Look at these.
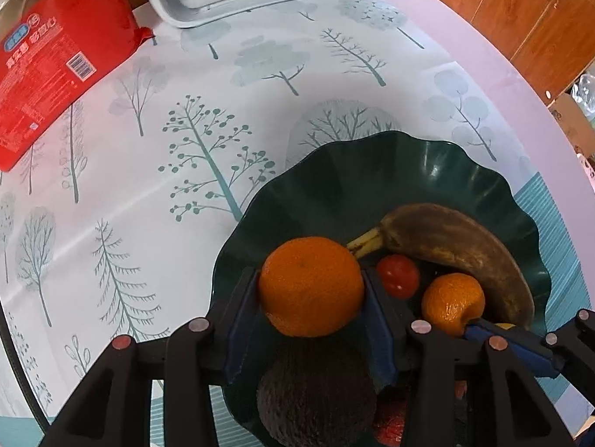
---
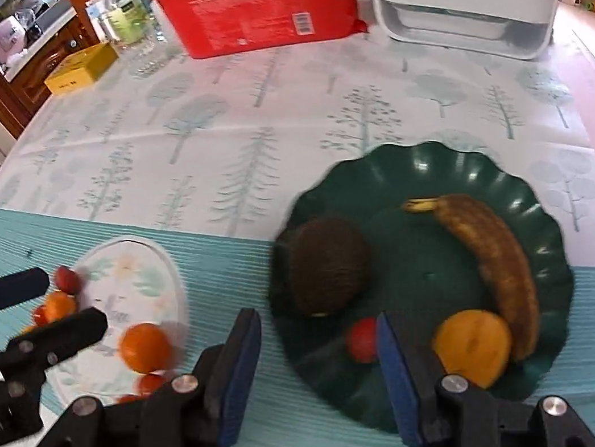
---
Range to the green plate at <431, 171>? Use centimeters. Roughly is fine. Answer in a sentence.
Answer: The camera is 30 centimeters from the green plate at <431, 171>.
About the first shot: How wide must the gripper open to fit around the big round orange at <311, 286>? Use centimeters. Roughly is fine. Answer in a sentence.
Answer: It's about 4 centimeters across.
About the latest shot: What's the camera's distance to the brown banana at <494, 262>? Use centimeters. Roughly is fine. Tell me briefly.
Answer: About 23 centimeters from the camera.
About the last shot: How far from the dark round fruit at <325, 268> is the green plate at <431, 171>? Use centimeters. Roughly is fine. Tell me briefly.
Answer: approx 14 centimeters
